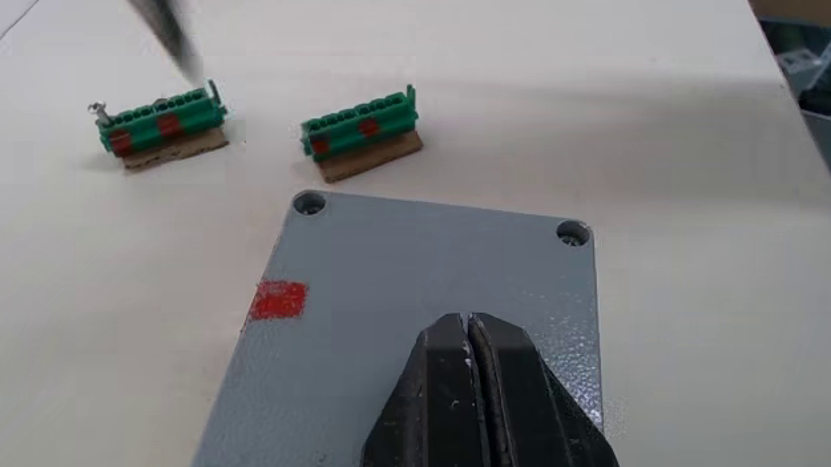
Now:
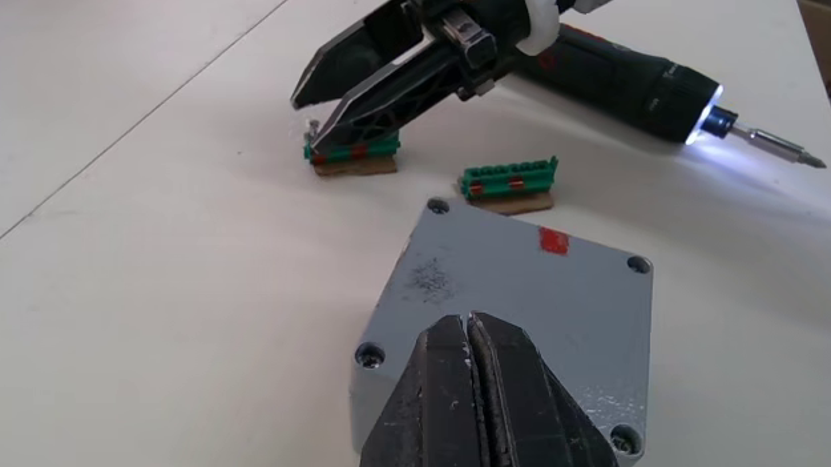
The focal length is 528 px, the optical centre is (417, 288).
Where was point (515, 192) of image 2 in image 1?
[370, 140]
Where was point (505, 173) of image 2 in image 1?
[352, 118]
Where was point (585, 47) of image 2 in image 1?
out of view
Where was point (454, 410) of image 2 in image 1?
on the gripper
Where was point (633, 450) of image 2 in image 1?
hidden
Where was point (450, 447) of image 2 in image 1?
on the gripper
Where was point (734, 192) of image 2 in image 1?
[628, 88]
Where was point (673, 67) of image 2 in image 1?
out of view
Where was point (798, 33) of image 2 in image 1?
out of view
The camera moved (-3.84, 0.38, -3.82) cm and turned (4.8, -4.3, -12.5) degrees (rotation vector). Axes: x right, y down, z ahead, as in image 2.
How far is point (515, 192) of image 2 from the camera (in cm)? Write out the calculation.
In image 1: (370, 140)
Lens distortion: small
Corrected for the turn = (370, 140) rotated by (-4.8, 4.3, 12.5) degrees = (438, 184)
Parallax in x = 438 - 515 = -77 px
Pixels from centre = 438 - 417 = 21 px
Depth = (focal length * move right - pixels from centre * move ahead) / parallax = (528 * (-3.84) - 21 * (-3.82)) / (-77) = (-2027.52 - (-80.22)) / (-77) = -1947.3 / (-77) = 25.3 cm
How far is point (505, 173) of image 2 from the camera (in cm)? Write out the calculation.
In image 1: (352, 118)
Lens distortion: small
Corrected for the turn = (352, 118) rotated by (-4.8, 4.3, 12.5) degrees = (425, 160)
Parallax in x = 425 - 505 = -80 px
Pixels from centre = 425 - 417 = 8 px
Depth = (focal length * move right - pixels from centre * move ahead) / parallax = (528 * (-3.84) - 8 * (-3.82)) / (-80) = (-2027.52 - (-30.56)) / (-80) = -1996.96 / (-80) = 25.0 cm
